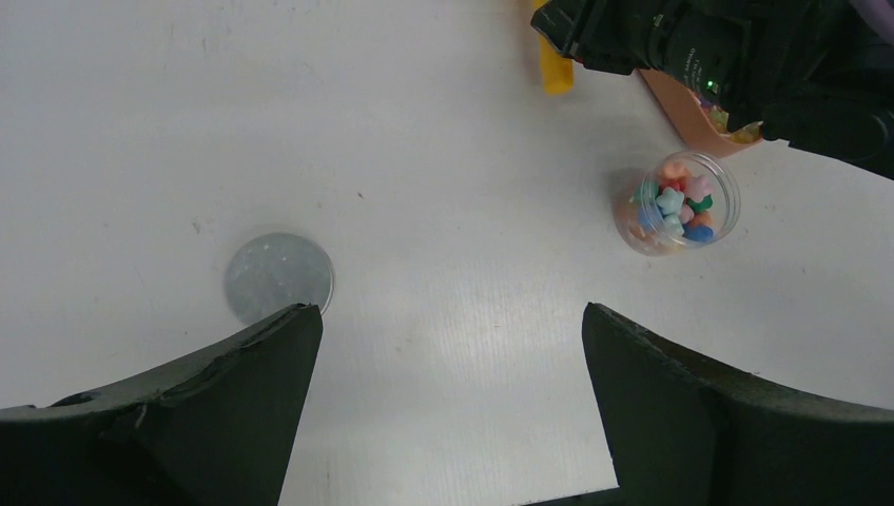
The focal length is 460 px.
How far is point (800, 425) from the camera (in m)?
0.06
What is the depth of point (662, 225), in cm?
38.7
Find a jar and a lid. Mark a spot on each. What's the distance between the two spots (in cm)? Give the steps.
Jar: at (732, 185), depth ≈ 38.2 cm
Lid: at (279, 276), depth ≈ 36.9 cm
Gap in the image plane ≈ 38.2 cm
Depth gap = 38.2 − 36.9 = 1.3 cm
Straight-line distance = √(gap in the image plane² + depth gap²) = √(38.2² + 1.3²) = 38.2 cm
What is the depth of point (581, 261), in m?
0.42
